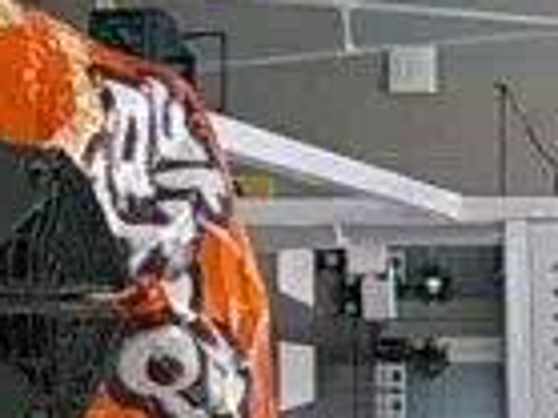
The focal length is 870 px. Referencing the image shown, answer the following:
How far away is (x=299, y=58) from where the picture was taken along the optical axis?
2.341 metres

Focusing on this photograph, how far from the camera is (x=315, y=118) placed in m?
2.328

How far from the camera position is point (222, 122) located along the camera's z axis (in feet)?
1.340

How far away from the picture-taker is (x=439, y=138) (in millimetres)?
2250

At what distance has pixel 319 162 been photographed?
1.507ft

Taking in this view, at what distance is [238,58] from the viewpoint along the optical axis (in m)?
2.399

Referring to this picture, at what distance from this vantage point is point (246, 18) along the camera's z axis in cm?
242.6

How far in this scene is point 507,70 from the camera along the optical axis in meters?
2.245

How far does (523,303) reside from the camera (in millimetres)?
545
